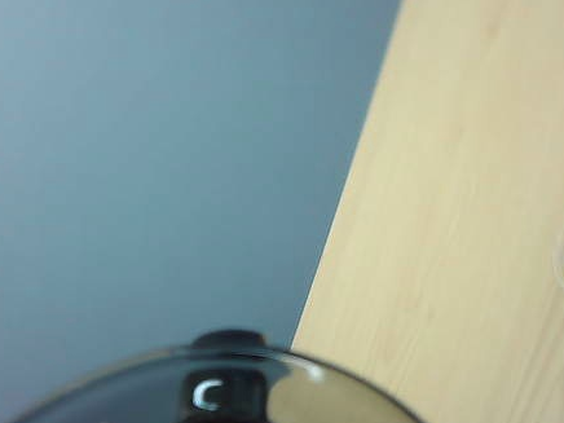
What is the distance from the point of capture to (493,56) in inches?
20.26

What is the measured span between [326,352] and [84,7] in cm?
43.0

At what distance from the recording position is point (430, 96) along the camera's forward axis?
1.937 feet

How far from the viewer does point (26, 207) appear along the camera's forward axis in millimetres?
617

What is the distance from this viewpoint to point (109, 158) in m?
0.631

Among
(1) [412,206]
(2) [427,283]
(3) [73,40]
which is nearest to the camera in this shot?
(2) [427,283]

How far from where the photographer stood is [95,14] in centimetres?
61.4

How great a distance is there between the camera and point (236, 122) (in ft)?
2.156

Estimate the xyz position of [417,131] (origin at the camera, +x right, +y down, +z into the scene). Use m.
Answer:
(0.136, -0.081, 0.590)

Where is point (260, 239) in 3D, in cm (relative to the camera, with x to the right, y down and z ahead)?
(-2.5, 3.3, 67.6)

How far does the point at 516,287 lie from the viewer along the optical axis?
0.405m

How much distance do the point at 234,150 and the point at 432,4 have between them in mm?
267

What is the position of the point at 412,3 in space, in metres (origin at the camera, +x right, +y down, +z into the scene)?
(0.151, -0.241, 0.689)

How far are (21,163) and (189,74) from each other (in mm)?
194

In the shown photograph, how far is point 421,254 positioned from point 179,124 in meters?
0.297

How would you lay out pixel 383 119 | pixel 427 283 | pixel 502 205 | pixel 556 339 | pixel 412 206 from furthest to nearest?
pixel 383 119 > pixel 412 206 > pixel 427 283 > pixel 502 205 > pixel 556 339

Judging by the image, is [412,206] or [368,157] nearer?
[412,206]

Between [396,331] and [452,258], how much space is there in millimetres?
87

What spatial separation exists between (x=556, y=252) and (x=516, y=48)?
0.195m

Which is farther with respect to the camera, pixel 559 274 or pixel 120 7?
pixel 120 7

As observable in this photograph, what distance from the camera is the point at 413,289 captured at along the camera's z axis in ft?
1.678

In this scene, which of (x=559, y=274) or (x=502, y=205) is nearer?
(x=559, y=274)

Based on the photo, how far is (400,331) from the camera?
0.509m
